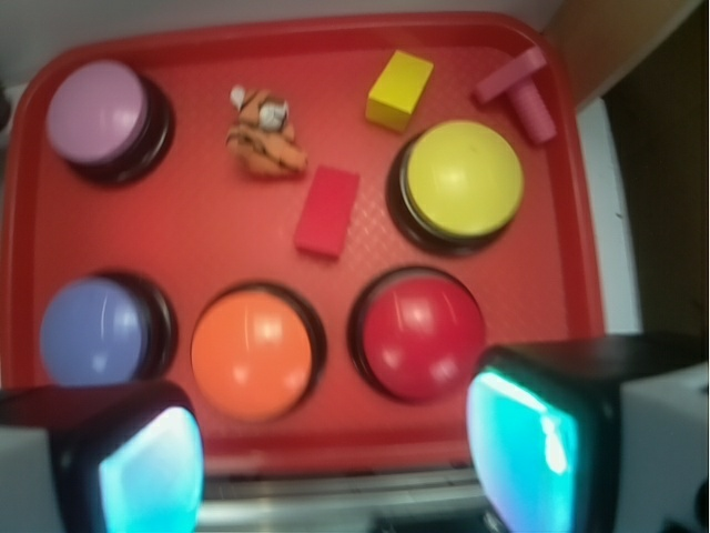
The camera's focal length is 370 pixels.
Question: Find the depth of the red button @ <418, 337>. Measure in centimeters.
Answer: 21.1 centimetres

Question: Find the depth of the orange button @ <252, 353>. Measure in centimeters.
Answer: 21.2 centimetres

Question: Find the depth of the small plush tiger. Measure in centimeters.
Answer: 22.5 centimetres

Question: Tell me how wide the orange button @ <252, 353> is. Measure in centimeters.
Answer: 7.2 centimetres

